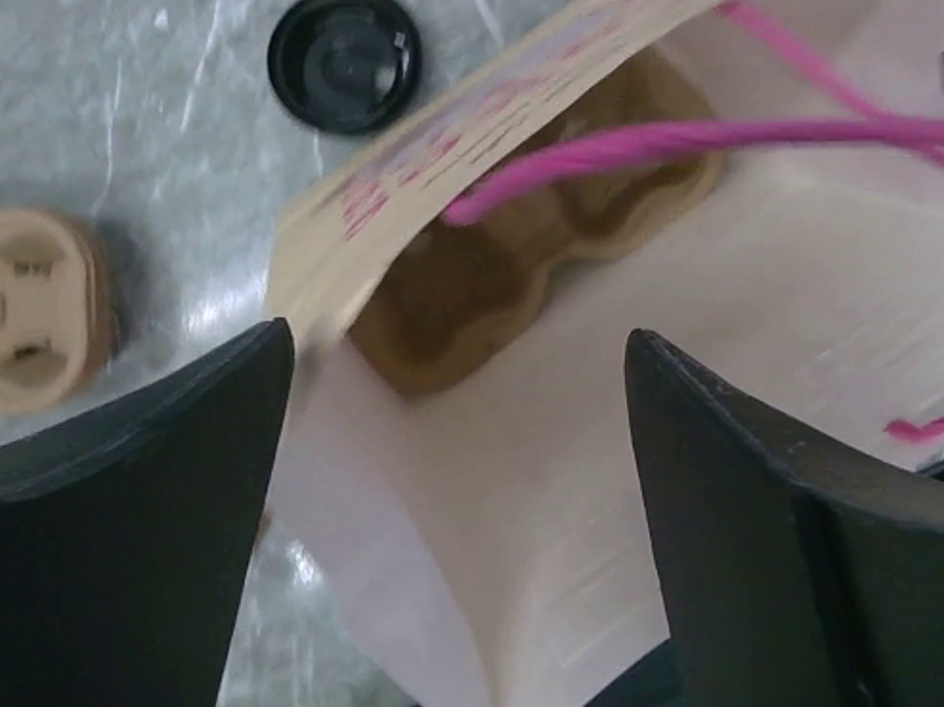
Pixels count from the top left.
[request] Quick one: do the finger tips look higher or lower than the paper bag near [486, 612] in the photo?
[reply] Higher
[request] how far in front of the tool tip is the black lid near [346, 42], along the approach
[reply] 29.3 centimetres
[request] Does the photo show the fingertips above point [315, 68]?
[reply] No
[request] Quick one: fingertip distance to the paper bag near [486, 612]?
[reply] 11.2 centimetres
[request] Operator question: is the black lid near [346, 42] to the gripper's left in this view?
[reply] Yes
